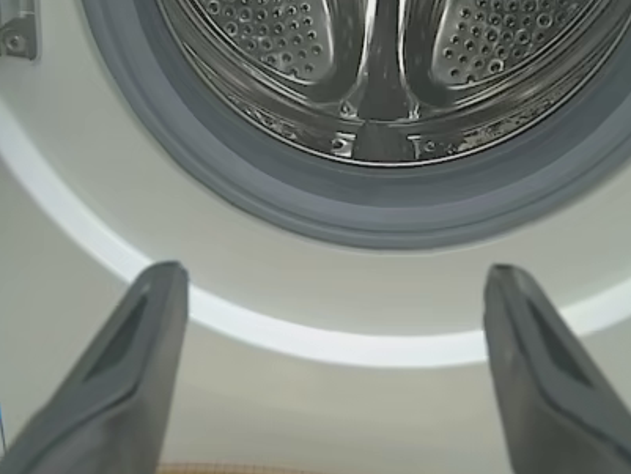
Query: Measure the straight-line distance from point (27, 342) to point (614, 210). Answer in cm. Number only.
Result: 36.9
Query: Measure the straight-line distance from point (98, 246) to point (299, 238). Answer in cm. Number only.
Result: 11.9
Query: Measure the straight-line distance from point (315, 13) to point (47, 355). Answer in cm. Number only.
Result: 39.1
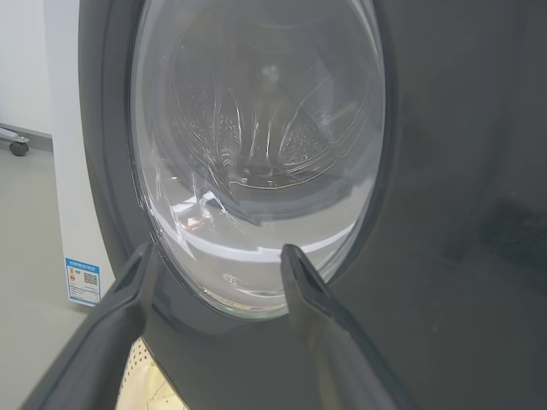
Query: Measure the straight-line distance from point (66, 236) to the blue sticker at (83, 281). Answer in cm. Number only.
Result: 10.0
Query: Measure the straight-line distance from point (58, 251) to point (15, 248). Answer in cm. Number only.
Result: 9.8
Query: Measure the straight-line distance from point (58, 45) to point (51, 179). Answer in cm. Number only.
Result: 75.8
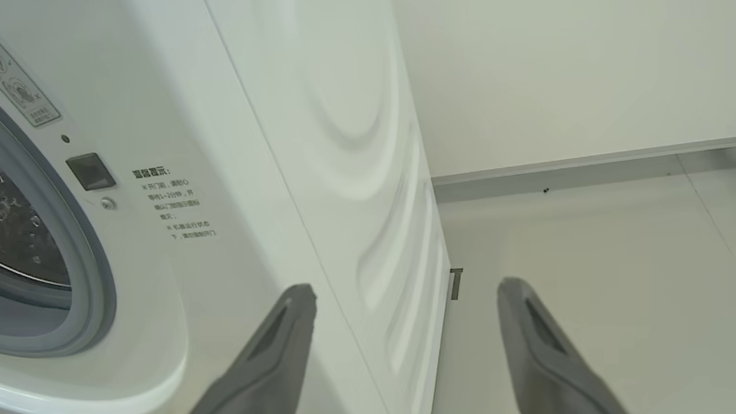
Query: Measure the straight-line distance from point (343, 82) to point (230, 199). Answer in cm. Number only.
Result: 19.1
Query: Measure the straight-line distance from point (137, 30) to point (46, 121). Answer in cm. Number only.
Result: 10.3
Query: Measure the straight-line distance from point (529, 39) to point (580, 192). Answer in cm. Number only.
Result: 32.1
